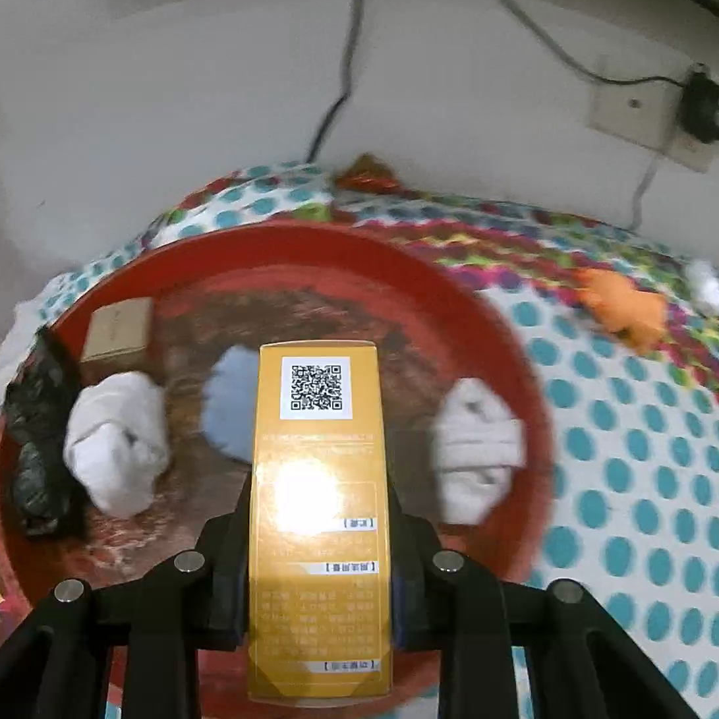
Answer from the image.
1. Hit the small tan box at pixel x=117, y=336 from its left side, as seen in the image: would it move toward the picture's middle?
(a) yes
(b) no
a
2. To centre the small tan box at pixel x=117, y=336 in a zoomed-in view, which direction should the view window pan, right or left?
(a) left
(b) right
a
